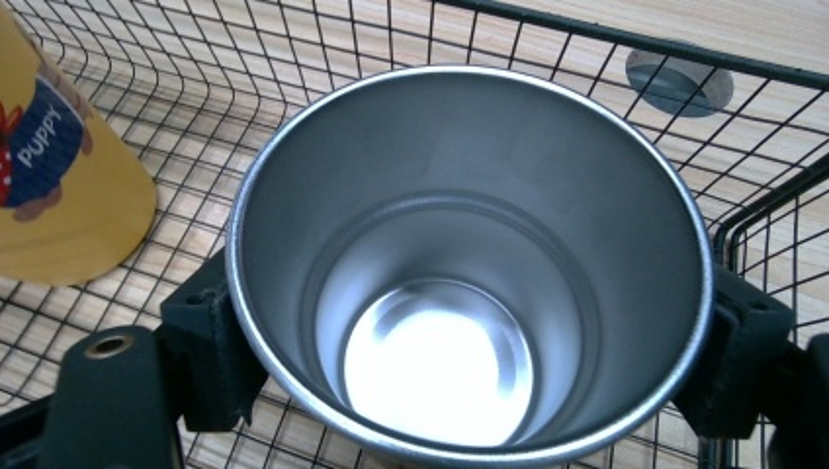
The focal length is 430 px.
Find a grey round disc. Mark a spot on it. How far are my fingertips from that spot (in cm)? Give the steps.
Where the fingertips would meet: pixel (447, 259), depth ≈ 11.2 cm
Grey round disc: pixel (677, 81), depth ≈ 19.9 cm
Ahead = object depth − fingertip depth = 19.9 − 11.2 = 8.7 cm
Right of the fingertips ≈ 11.6 cm
Down from the fingertips ≈ -7.9 cm
Straight-line distance = √(ahead² + right² + down²) = √(8.7² + 11.6² + (-7.9)²) = 16.5 cm
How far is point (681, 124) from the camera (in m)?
0.190
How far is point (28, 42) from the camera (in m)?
0.112
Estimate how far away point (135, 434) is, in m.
0.046
